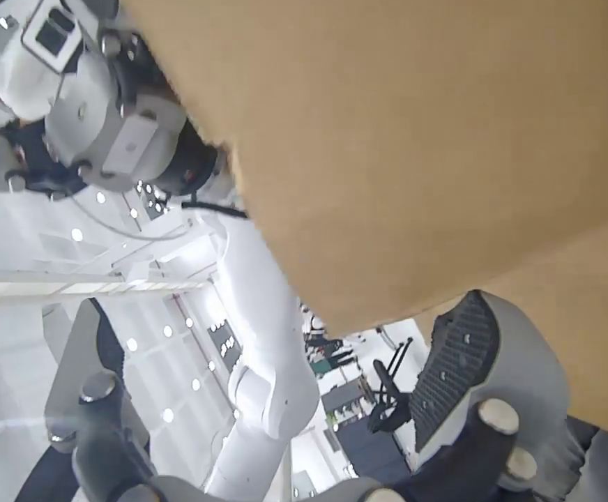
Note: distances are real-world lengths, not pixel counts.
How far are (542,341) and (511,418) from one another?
0.074 ft

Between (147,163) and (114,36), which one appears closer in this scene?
(114,36)

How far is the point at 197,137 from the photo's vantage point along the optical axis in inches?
8.52

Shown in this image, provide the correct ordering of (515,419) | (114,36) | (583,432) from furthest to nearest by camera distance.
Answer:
(583,432) → (114,36) → (515,419)

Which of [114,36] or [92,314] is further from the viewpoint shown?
[114,36]

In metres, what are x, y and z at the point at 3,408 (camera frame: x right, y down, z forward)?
(-3.627, 1.877, 3.393)

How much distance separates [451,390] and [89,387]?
9.0cm

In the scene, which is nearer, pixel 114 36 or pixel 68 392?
pixel 68 392

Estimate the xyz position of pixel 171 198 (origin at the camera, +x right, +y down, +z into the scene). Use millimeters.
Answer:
(-98, -38, 239)

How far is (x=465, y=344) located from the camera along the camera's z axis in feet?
0.285

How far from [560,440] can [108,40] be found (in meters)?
0.927

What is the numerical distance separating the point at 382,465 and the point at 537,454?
5.295 m

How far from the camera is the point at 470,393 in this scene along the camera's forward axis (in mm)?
74

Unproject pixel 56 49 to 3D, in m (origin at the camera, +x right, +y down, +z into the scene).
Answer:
(-0.160, -0.132, 0.206)

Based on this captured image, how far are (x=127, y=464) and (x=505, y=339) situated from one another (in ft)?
0.291

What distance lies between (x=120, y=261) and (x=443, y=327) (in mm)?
7360

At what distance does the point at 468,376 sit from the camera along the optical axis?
7.9 cm

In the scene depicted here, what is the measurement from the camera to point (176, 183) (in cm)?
22.4

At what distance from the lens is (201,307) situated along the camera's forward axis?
759.6cm

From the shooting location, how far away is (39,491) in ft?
0.202

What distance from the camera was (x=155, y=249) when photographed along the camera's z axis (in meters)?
6.752

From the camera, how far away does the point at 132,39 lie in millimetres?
141

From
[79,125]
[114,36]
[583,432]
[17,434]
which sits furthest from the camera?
[17,434]
